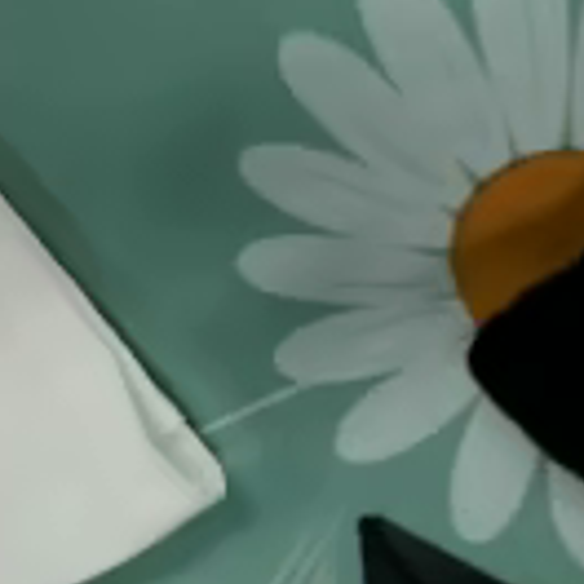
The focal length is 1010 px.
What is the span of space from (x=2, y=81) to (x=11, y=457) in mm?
95

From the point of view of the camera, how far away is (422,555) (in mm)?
176

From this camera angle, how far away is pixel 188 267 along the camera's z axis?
214 mm

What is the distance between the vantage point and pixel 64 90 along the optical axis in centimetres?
21.1

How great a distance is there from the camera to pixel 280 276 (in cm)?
21.4

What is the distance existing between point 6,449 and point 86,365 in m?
0.04

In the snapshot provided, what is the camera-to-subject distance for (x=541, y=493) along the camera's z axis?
0.706 ft

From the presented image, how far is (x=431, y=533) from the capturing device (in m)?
0.23

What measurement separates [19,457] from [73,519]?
0.02 metres

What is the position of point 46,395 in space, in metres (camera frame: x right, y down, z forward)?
(-0.059, 0.025, 0.239)

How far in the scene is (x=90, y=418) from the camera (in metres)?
0.24

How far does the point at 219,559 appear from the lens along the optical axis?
0.25 m

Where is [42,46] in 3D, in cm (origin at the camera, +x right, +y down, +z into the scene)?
(-5.2, -5.1, 21.0)

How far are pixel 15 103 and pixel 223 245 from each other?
56 mm

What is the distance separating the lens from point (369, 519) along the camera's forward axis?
0.638ft

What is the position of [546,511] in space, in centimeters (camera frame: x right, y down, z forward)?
(5.2, 4.6, 21.6)
